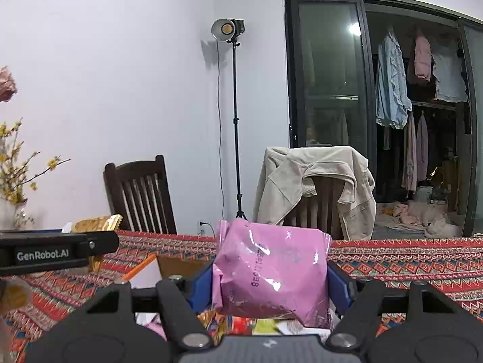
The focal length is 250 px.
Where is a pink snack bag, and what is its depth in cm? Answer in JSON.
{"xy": [269, 272], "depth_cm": 12.2}
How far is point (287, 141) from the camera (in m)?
1.848
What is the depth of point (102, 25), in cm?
63.7
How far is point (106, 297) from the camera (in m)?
0.071
